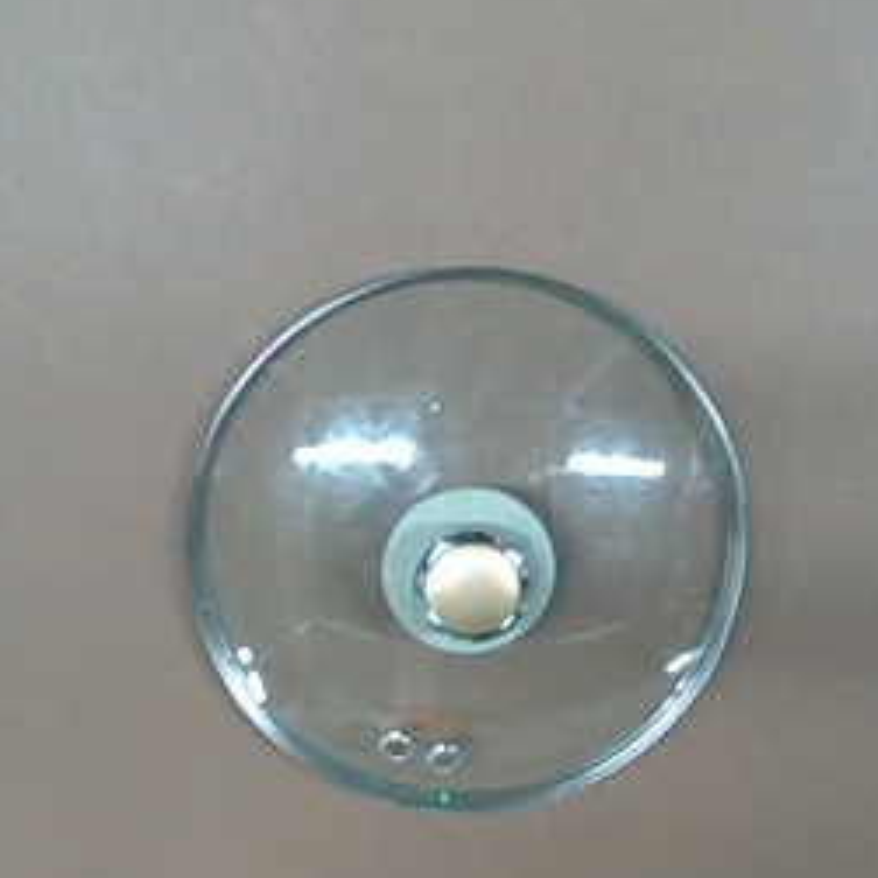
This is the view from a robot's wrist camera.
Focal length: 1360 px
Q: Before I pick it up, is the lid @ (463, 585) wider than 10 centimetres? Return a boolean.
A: True
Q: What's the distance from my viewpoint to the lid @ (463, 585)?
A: 53.4 centimetres.
